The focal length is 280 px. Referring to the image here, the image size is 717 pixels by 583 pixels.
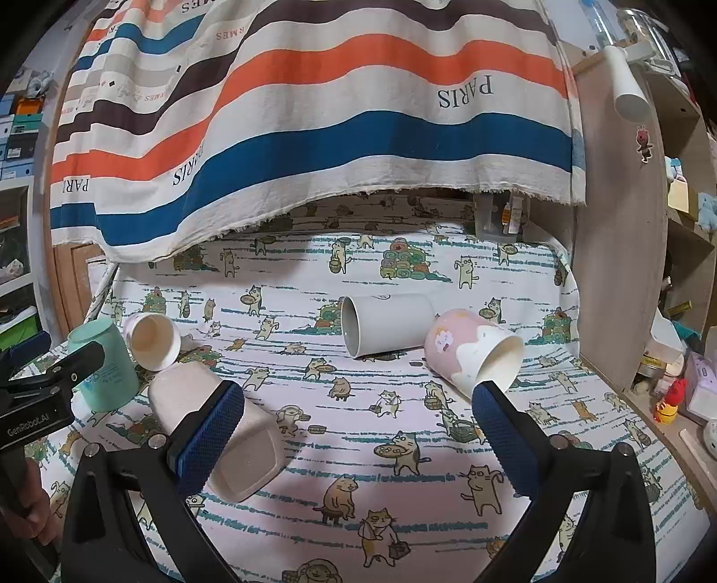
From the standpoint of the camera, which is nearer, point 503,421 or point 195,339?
point 503,421

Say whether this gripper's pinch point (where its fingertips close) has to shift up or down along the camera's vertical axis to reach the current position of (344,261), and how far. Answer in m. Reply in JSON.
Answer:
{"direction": "up", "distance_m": 0.099}

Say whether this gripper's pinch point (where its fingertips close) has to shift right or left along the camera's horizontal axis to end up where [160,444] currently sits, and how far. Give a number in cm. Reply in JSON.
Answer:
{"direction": "left", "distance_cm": 6.2}

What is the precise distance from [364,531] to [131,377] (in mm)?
301

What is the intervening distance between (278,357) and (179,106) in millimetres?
481

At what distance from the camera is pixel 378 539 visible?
12.5 cm

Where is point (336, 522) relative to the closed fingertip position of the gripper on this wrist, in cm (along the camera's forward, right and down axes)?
(0.9, -1.6, 10.8)

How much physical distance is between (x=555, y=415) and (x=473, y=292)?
230 mm

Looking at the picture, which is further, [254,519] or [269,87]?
[269,87]

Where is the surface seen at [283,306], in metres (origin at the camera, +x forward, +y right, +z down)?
(0.441, -0.122, 0.005)

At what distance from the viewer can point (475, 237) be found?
1.403ft

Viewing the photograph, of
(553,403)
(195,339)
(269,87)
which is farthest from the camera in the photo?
(195,339)

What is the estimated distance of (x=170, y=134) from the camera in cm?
34.8

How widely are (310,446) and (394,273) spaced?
0.921 feet

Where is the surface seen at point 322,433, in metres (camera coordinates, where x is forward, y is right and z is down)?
(0.225, -0.032, 0.117)

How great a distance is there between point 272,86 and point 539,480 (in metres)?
0.431

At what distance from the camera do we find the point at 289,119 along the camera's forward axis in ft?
0.999

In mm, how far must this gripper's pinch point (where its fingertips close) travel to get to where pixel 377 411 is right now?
146

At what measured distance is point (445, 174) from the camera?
395 millimetres

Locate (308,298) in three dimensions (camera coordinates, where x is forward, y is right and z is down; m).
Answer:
(0.436, -0.079, -0.008)

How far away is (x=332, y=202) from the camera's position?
544 mm

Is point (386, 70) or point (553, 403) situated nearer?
point (553, 403)

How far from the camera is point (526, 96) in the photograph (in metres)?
0.255

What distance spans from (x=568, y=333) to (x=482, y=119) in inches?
14.59

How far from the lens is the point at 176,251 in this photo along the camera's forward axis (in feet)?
1.161

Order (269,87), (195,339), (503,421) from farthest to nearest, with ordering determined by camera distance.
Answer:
(195,339)
(269,87)
(503,421)

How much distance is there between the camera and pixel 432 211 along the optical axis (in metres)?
0.529
